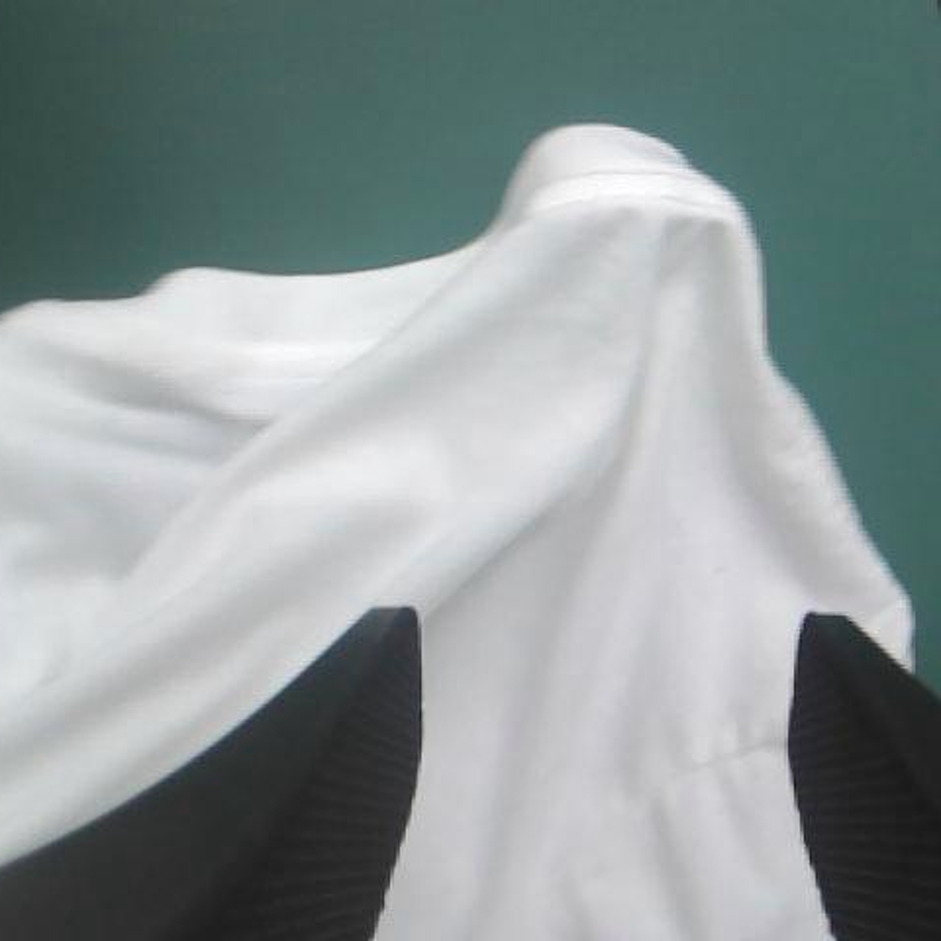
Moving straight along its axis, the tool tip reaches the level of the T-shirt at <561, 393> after 114 millimetres.
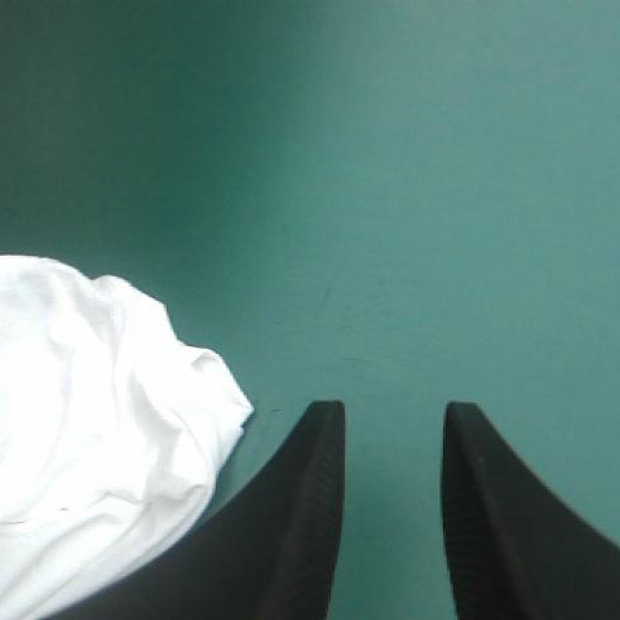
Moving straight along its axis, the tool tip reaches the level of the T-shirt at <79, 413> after 230 millimetres.
